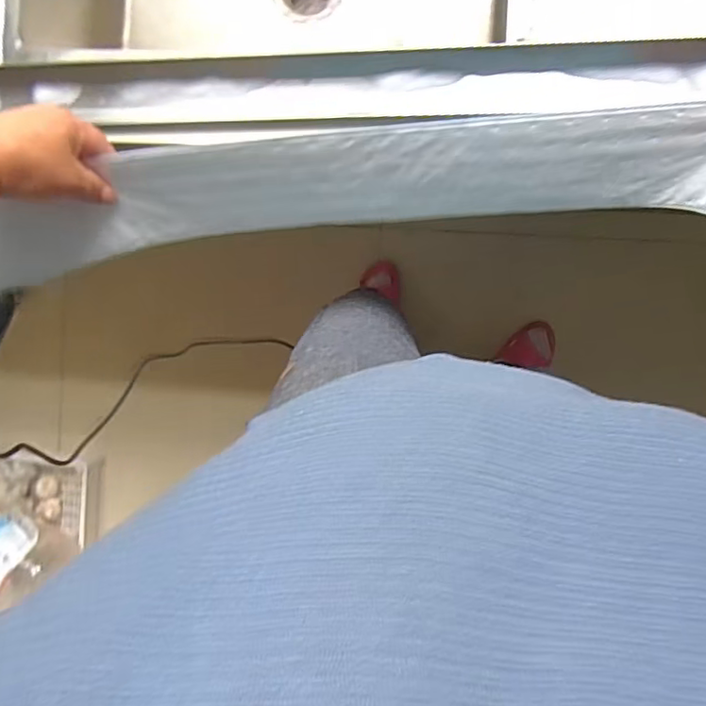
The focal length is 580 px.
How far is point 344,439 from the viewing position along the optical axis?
0.743 ft

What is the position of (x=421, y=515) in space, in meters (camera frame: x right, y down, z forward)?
(0.023, 0.052, 0.198)

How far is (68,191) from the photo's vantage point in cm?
42.1

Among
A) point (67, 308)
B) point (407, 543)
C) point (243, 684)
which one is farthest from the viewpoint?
point (67, 308)

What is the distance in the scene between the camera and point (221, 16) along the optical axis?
2.700 feet

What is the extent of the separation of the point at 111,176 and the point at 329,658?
0.416 metres

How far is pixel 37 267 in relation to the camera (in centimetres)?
49.1

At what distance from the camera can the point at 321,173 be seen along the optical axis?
1.538 ft

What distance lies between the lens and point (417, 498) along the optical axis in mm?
203

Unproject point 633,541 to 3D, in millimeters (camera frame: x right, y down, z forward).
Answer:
(95, 62, 201)

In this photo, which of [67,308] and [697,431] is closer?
[697,431]

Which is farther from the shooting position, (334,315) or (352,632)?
(334,315)

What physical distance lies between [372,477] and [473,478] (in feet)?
0.117

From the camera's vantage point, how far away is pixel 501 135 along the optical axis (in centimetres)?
43.2

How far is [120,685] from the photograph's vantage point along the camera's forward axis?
16.6 cm

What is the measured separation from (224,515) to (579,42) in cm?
57.7

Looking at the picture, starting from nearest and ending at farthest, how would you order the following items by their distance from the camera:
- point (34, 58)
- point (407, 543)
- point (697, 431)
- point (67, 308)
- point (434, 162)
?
point (407, 543), point (697, 431), point (434, 162), point (34, 58), point (67, 308)

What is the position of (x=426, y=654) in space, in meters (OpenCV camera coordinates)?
(0.020, 0.079, 0.166)

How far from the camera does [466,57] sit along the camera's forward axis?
57.9cm

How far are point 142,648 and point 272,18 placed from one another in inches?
33.97

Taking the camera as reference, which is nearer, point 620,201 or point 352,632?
point 352,632

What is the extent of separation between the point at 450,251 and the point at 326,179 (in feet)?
3.494

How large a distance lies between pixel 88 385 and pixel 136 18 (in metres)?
1.047
